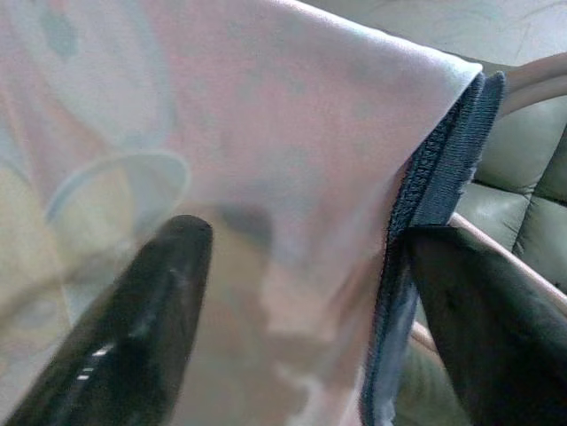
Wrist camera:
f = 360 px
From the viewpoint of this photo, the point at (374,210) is 9.8 centimetres away.
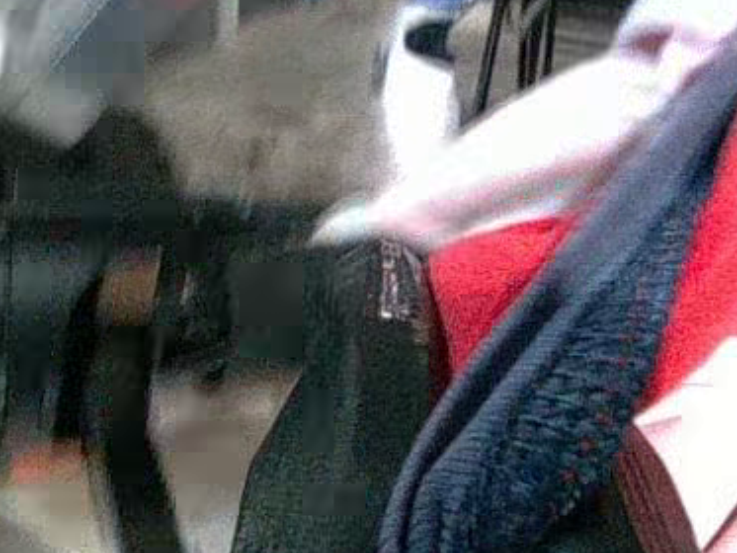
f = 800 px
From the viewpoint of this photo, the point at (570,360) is 6.3 centimetres away.
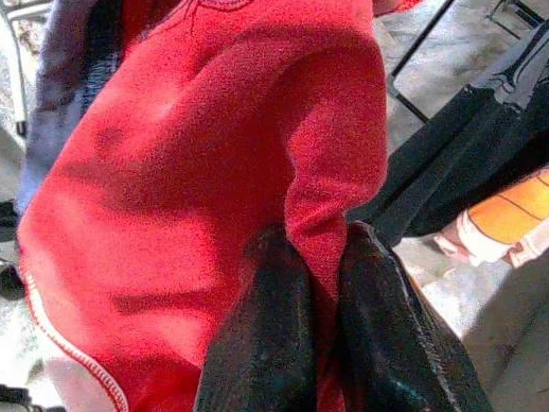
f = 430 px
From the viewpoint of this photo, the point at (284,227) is 8.1 centimetres away.
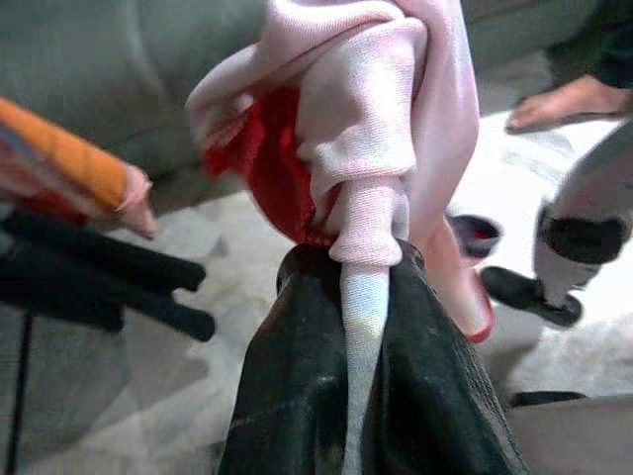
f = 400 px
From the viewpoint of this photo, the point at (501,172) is 87.7 centimetres away.
